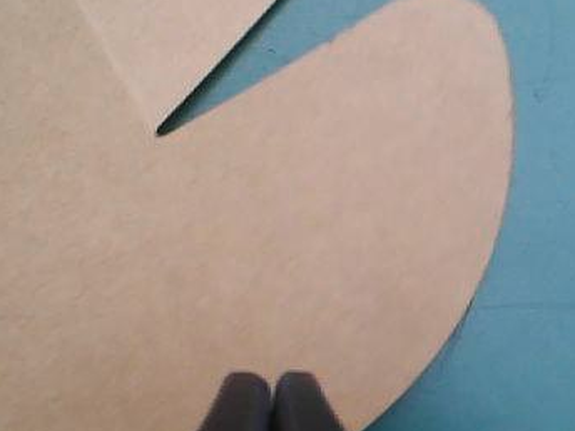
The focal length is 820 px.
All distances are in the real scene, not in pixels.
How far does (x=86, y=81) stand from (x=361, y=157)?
0.083 m

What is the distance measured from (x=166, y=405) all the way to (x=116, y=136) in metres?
0.077

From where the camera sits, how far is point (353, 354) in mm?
226

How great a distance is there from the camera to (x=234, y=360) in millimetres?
226

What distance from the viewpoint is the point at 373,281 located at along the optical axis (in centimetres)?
22.9

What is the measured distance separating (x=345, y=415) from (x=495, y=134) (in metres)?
0.089

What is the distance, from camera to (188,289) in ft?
0.753

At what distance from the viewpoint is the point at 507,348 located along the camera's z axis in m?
0.227

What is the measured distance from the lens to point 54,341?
0.229 meters

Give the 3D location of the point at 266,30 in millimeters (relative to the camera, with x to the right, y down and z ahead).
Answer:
(-6, -54, 243)

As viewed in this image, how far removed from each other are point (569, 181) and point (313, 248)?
7.3 cm

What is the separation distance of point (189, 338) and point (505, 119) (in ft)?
0.354

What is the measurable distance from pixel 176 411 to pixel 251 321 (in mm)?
32

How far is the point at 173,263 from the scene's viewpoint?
0.231m

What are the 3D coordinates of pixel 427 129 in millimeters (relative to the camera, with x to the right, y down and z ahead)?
(39, -24, 234)

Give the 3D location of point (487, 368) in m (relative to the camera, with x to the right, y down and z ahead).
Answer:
(0.054, 0.041, 0.226)

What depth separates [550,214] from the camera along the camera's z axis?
0.232m

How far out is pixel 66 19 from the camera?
241mm
